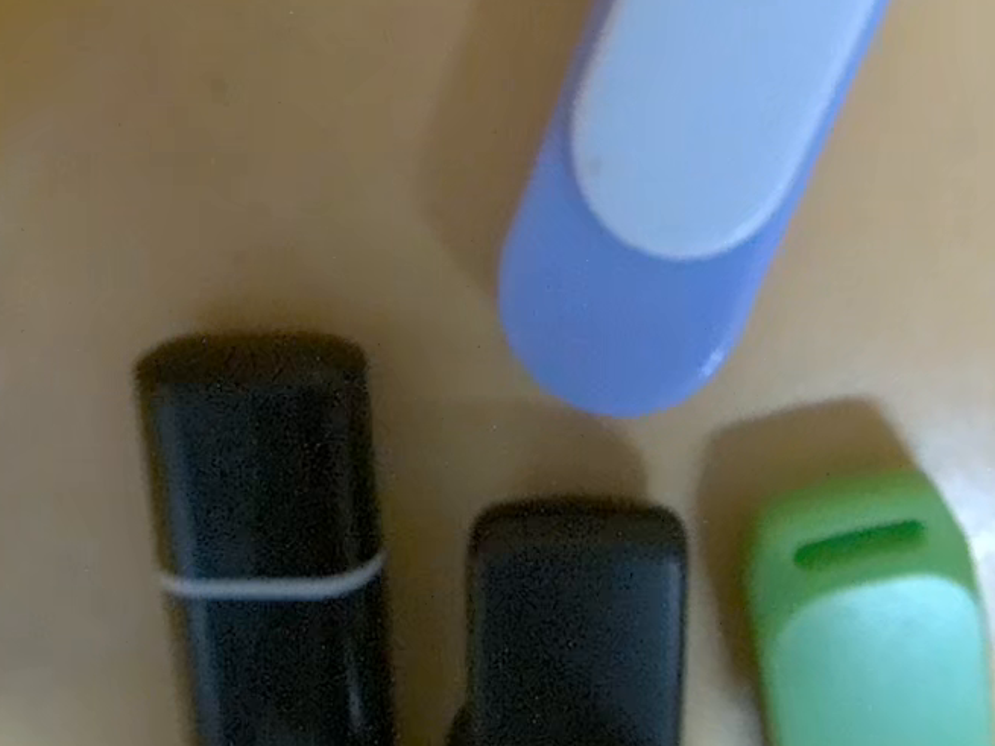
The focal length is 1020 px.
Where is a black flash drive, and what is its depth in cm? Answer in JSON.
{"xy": [257, 414], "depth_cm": 7.8}
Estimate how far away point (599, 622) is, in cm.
7.9
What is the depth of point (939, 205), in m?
0.080
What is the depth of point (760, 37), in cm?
6.6
